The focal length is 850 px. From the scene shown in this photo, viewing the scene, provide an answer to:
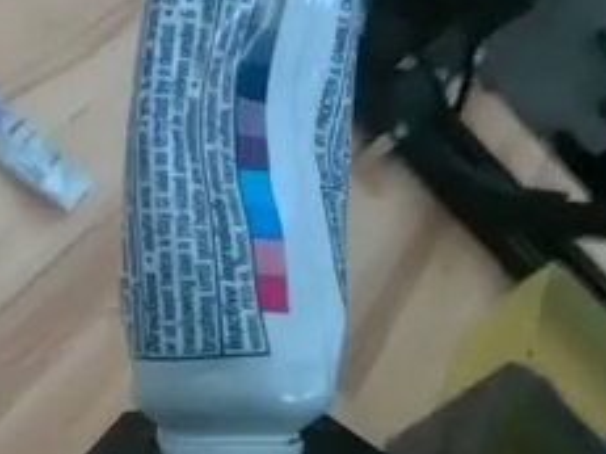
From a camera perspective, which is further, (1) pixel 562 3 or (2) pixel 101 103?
(1) pixel 562 3

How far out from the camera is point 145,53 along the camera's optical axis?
93 mm

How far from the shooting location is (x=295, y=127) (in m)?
0.095

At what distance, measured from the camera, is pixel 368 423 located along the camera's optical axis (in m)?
0.478

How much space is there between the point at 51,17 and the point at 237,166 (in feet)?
1.414

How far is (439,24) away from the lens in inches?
23.33

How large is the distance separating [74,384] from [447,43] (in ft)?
1.194

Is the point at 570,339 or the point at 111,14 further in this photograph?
the point at 570,339

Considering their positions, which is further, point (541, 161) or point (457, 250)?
point (541, 161)

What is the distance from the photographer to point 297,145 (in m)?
0.095

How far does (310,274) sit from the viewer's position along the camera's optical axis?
0.092m

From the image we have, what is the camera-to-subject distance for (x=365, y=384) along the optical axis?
0.493 metres

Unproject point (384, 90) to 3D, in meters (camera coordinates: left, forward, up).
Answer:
(-0.053, 0.617, 0.094)

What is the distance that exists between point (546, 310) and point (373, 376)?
5.40 inches

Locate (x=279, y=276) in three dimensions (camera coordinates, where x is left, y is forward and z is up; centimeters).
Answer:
(0.3, 9.0, -0.5)

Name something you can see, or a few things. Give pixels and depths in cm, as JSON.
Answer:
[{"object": "toothpaste tube", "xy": [221, 198], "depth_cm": 8.9}]

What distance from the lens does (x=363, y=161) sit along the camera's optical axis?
60.9 centimetres

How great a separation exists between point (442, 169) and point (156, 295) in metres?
0.562
